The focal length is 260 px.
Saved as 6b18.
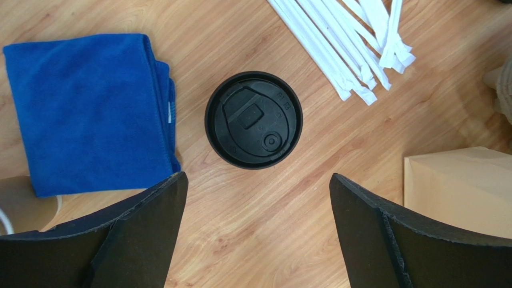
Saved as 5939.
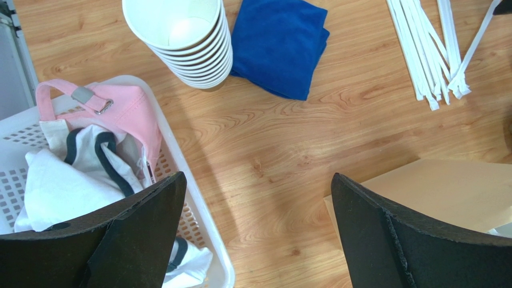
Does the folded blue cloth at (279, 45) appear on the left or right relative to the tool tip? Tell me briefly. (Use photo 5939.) Relative to the end effector, the folded blue cloth at (279, 45) falls on the right.
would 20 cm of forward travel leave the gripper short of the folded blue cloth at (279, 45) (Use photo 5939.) yes
